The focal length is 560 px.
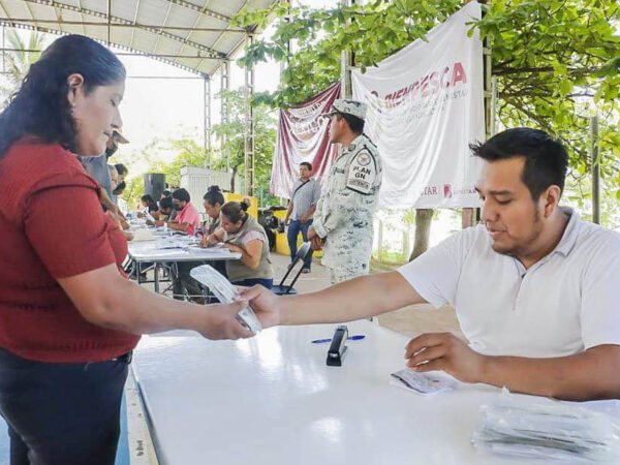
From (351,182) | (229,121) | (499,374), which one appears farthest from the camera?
(229,121)

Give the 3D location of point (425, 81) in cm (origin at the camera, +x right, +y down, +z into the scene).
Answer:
(84, -111, 410)

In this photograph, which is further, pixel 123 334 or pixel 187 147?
pixel 187 147

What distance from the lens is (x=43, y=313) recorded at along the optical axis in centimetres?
95

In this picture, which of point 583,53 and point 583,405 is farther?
point 583,53

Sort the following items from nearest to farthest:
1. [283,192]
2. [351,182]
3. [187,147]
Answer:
1. [351,182]
2. [283,192]
3. [187,147]

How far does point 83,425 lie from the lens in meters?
0.99

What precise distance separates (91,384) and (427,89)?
11.7 ft

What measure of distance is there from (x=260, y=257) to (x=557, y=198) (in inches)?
127

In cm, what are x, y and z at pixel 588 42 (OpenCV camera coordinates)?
(164, -112, 332)

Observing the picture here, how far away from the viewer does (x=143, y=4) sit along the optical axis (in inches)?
509

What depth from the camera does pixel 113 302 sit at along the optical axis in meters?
0.92

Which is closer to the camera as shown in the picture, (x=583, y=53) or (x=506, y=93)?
(x=583, y=53)

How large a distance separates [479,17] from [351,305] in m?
2.64

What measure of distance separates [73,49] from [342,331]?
0.91m

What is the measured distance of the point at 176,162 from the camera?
966 inches

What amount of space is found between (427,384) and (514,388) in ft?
0.55

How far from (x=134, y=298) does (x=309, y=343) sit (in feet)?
2.26

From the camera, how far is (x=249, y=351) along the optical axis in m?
1.45

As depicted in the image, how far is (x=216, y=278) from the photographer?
1216mm

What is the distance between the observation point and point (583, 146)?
4.73 metres

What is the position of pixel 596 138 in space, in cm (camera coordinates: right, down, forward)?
(159, -52, 313)

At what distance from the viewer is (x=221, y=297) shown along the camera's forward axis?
3.96 feet
